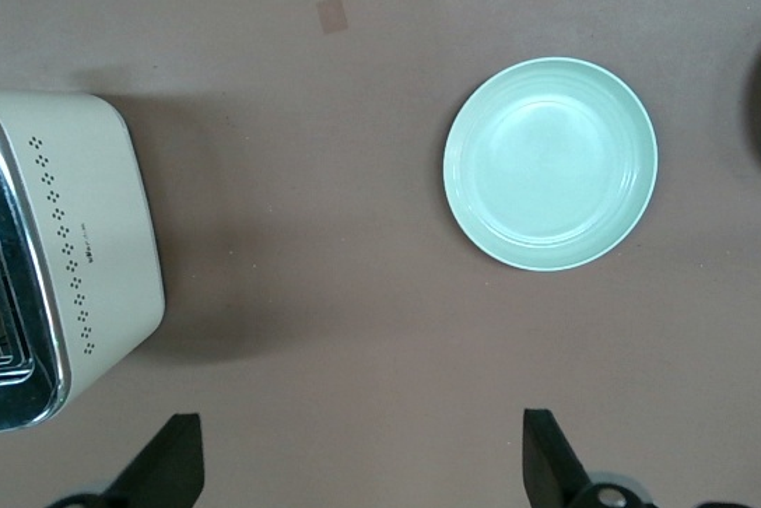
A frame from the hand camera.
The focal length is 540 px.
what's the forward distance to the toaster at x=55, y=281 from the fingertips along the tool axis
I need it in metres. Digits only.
0.218
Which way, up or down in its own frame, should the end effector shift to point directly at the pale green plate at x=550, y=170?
up
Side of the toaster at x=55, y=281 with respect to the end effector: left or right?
left
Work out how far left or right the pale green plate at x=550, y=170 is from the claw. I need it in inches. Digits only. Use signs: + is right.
6.1
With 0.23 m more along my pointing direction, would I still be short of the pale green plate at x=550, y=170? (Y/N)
Y.
